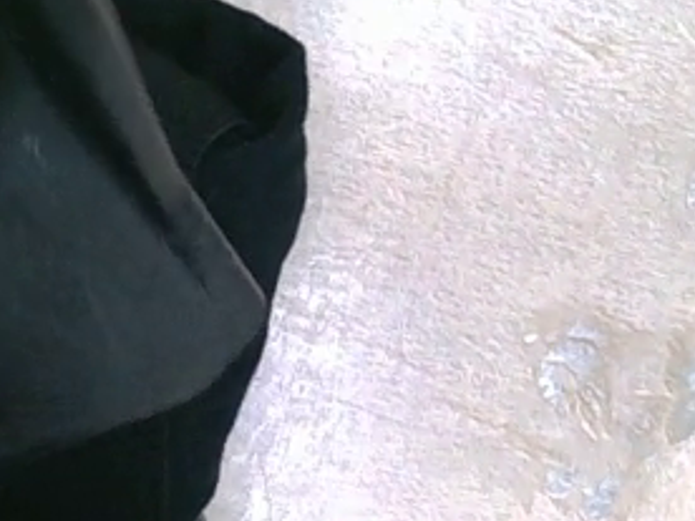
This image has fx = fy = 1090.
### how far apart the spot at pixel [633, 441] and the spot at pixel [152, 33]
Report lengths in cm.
10.3 cm

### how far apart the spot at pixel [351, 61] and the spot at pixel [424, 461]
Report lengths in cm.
6.3 cm

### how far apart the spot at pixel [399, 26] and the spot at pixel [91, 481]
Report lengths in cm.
7.6 cm

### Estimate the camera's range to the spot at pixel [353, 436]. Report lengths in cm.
16.8 cm

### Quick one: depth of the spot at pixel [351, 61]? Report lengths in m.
0.152 m

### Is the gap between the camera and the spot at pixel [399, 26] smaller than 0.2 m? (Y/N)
Y

